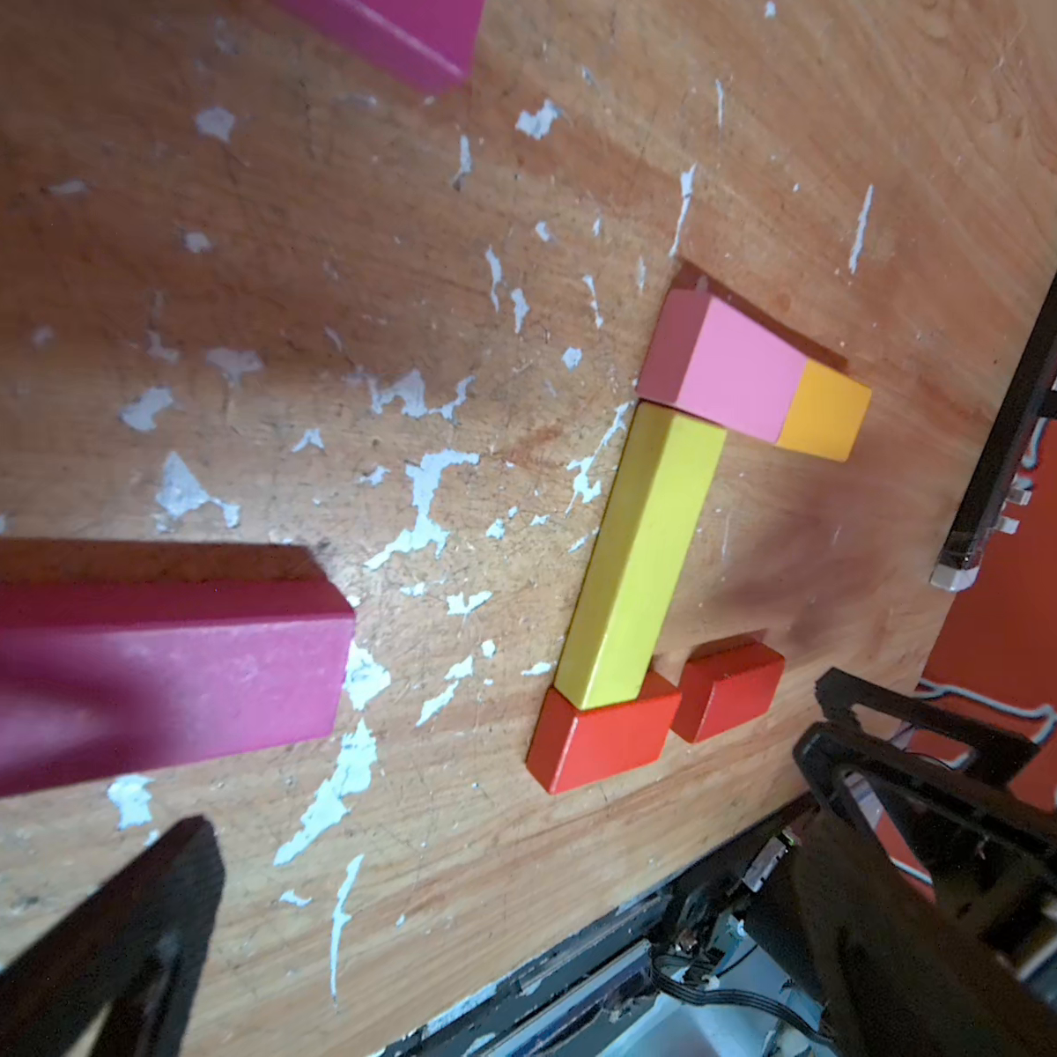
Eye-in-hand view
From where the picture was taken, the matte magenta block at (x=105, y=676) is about 0.09 metres away.
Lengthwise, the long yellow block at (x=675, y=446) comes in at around 0.09 metres.
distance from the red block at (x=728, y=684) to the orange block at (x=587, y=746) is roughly 0.08 metres
